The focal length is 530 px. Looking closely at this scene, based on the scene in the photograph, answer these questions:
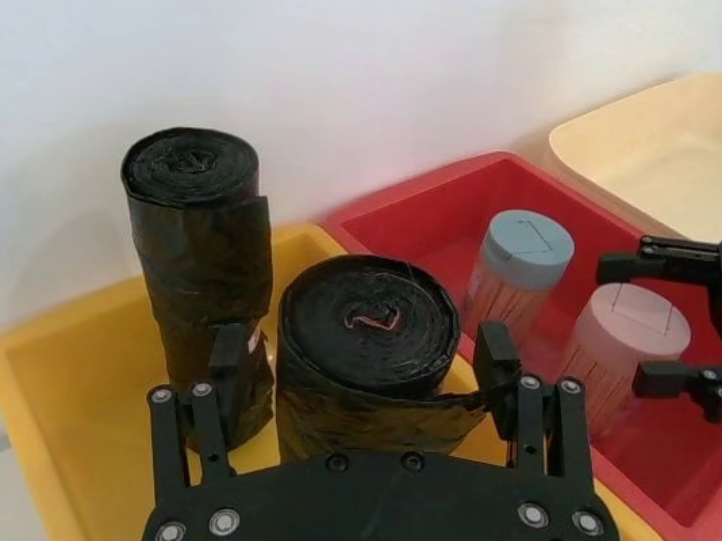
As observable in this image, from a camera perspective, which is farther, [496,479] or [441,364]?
[441,364]

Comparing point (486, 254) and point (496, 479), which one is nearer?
point (496, 479)

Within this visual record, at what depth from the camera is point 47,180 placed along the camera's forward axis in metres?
0.21

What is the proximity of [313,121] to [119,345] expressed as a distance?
0.15 metres

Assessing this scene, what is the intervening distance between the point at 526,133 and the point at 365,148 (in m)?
0.17

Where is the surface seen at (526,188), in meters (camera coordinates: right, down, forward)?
(0.122, -0.060, 0.395)

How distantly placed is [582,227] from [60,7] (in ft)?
1.06

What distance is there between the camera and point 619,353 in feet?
0.84

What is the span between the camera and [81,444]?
0.845 feet

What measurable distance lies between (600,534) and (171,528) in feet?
0.25

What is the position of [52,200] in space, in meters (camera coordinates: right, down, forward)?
(-0.127, -0.029, 0.215)

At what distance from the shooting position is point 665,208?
0.51 metres

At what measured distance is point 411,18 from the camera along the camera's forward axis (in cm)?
28.2

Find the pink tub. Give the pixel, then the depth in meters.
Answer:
[632, 330], 0.259 meters

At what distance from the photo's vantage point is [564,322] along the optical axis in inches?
14.67

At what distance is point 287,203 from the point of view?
304 millimetres

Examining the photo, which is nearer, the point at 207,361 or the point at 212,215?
the point at 212,215

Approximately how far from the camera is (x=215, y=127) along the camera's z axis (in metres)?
0.25
